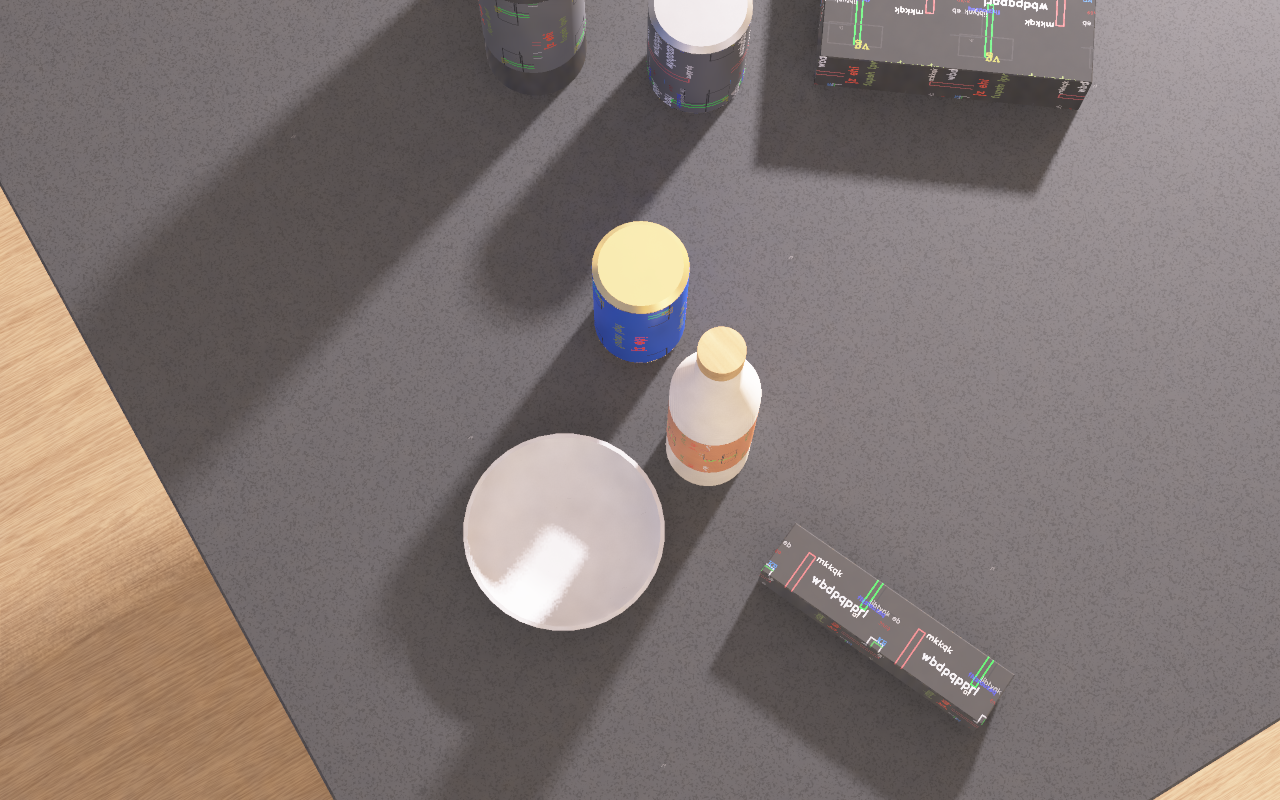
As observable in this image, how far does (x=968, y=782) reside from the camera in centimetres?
140.6

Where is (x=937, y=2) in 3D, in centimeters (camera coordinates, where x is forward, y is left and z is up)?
(151.2, -21.9, 29.3)

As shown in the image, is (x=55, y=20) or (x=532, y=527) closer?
(x=532, y=527)

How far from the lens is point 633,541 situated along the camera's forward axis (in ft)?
4.726

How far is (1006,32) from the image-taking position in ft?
4.940

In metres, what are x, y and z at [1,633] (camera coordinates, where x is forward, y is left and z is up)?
(2.353, 0.732, -0.268)

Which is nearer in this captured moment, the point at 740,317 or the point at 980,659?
the point at 980,659

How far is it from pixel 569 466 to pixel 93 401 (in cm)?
114.5

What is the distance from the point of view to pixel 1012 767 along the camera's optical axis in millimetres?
1409

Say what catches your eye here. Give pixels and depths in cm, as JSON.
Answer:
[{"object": "can", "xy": [697, 51], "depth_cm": 143.7}, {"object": "box", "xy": [885, 627], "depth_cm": 139.8}]

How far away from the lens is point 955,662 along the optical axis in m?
1.392

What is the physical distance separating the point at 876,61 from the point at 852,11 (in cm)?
4.3

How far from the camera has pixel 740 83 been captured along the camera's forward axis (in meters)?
1.533

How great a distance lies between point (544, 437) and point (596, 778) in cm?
23.8

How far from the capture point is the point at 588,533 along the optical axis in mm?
1448

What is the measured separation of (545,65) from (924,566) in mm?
453

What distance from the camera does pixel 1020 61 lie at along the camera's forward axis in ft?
4.919
